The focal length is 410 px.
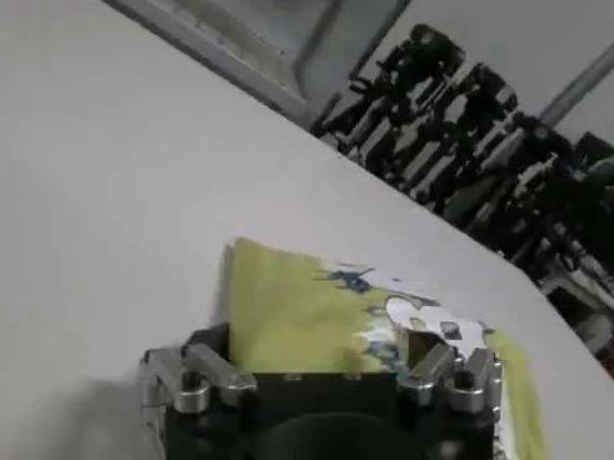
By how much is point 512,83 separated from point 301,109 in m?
1.16

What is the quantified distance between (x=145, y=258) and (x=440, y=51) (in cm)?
107.1

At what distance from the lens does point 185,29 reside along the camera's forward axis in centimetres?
88.3

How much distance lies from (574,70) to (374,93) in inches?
41.61

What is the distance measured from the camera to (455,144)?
1.33m

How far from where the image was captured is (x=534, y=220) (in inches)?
60.81

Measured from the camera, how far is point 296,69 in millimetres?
1244

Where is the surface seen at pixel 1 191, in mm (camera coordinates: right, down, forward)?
(-154, -19, 200)

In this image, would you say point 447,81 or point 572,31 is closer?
point 447,81

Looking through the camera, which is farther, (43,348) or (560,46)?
(560,46)

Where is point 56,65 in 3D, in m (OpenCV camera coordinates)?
(-0.201, -0.132, 0.322)

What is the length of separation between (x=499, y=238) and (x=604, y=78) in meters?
0.93

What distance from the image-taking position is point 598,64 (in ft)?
5.68

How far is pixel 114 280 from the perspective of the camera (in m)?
0.20

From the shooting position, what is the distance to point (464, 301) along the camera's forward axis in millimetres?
506

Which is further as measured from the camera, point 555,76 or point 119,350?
point 555,76

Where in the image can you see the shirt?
[295,313]

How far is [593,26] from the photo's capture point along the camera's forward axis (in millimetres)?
1651
